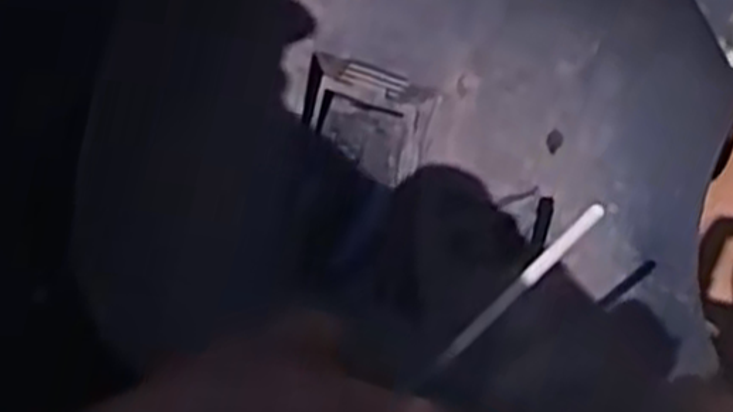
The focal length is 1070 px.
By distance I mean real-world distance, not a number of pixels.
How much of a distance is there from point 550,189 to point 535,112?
0.134ft

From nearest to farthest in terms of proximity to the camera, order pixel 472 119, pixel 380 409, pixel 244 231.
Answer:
1. pixel 380 409
2. pixel 244 231
3. pixel 472 119

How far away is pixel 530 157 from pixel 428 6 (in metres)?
0.093

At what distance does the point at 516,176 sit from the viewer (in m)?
0.522

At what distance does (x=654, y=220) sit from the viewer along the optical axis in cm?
56.1

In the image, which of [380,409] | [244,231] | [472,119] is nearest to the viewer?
[380,409]

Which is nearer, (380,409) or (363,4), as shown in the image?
(380,409)

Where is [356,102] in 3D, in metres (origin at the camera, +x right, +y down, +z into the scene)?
(-0.005, -0.049, 0.510)

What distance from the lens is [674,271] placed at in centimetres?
55.2

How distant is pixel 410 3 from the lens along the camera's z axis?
494 millimetres

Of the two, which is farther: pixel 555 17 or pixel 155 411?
pixel 555 17

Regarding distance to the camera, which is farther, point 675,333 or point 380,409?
point 675,333

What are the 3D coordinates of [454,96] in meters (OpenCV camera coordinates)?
(0.042, -0.052, 0.513)

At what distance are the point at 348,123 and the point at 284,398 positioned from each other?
22.6 centimetres

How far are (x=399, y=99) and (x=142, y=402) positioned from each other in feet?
0.802

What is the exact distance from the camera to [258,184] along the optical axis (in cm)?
49.8

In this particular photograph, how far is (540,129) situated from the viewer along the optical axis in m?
0.538

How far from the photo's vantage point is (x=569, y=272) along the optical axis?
20.21 inches

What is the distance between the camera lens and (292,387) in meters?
0.303

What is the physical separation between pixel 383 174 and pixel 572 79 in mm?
108

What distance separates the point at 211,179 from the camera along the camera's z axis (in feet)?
1.616

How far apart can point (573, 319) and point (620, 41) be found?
0.470ft

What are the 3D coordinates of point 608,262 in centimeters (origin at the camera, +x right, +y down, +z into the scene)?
(12.1, 2.9, 53.1)
